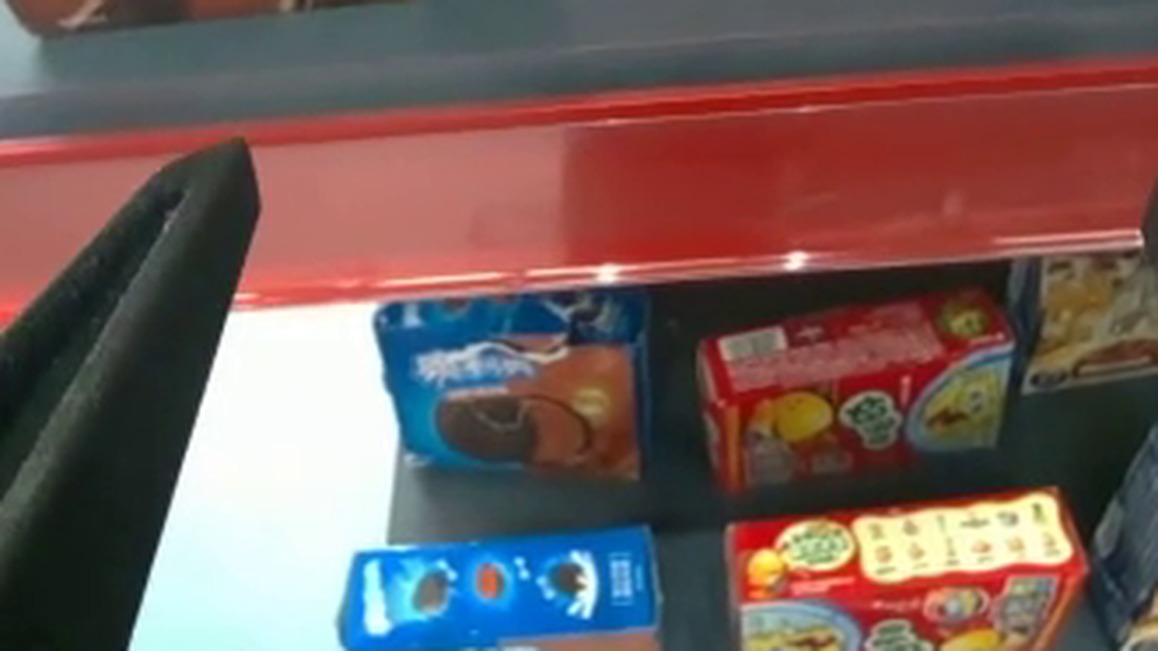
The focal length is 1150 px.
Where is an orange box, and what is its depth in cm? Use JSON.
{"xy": [932, 579], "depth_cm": 46.5}
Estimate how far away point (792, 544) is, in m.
0.48
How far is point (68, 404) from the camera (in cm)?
8.9
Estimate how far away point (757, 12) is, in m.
0.23
